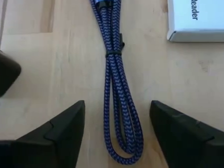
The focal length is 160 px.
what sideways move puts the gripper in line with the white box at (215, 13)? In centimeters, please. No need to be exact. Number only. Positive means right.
+6
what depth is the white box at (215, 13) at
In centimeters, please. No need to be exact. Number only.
10
